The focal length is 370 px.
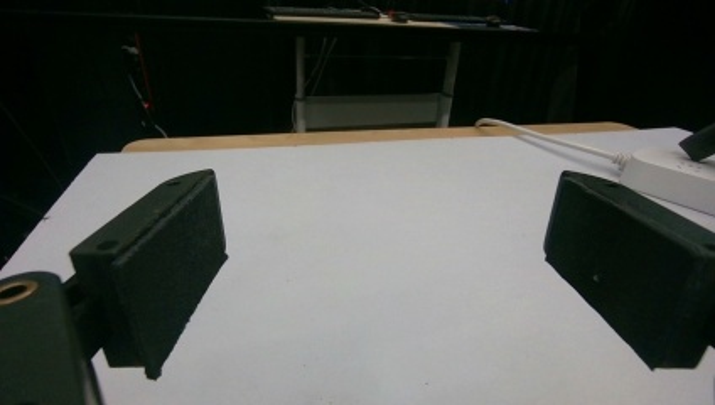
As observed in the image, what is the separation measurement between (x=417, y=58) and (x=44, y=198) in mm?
1769

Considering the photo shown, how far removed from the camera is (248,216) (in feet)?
0.953

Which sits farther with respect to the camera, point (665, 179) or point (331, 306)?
point (665, 179)

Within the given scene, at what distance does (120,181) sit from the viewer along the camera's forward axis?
0.331m

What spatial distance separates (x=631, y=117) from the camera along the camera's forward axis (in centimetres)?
100.4

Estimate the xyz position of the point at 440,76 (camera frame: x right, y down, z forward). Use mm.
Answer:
(482, -731, 2118)

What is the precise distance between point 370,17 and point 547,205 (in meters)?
1.309

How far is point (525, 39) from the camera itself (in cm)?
136.4

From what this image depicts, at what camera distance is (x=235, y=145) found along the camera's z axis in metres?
0.468

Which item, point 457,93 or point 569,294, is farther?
point 457,93

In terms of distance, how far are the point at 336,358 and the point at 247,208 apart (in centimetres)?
16.3

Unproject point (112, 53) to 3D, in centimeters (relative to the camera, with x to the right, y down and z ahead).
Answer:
(-83.3, -50.8, 123.1)

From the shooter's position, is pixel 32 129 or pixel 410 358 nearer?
pixel 410 358

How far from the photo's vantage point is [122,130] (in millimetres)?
1334

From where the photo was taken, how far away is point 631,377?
0.178m

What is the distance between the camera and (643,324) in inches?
2.96

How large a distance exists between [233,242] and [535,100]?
100.28 inches

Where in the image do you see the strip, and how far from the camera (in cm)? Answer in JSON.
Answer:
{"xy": [673, 172], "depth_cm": 34.0}
